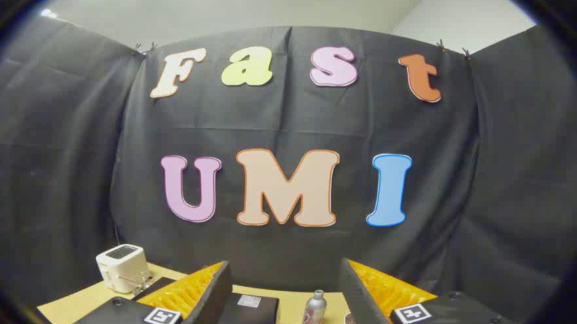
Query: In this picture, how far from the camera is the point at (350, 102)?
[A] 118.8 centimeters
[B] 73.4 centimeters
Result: B
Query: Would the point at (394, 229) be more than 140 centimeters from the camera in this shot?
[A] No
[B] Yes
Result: A
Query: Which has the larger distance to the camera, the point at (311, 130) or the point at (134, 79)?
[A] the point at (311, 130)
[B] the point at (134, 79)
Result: B
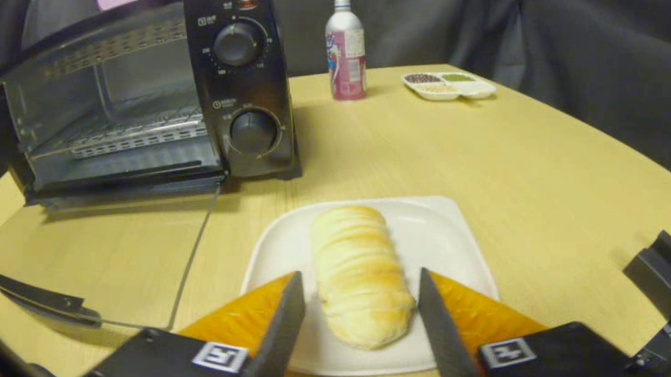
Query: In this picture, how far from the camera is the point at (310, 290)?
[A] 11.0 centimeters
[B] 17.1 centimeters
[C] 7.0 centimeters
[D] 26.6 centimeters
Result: B
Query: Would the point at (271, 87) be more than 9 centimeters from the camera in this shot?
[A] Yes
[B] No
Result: A
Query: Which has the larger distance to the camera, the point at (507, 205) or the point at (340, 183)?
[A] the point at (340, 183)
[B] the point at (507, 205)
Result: A
